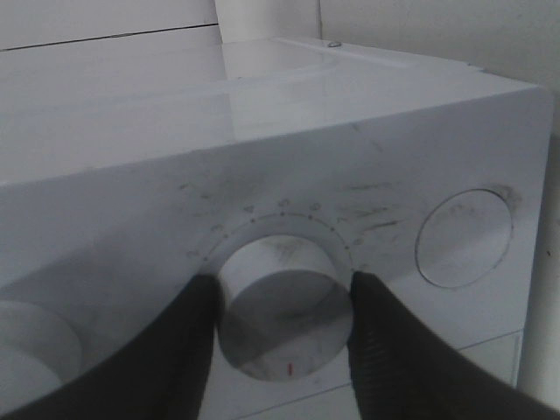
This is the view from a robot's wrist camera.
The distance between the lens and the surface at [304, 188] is 121 mm.
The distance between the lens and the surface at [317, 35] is 371 mm.
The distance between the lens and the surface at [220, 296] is 116 mm.
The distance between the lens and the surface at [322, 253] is 122 mm.
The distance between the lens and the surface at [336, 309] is 115 mm.
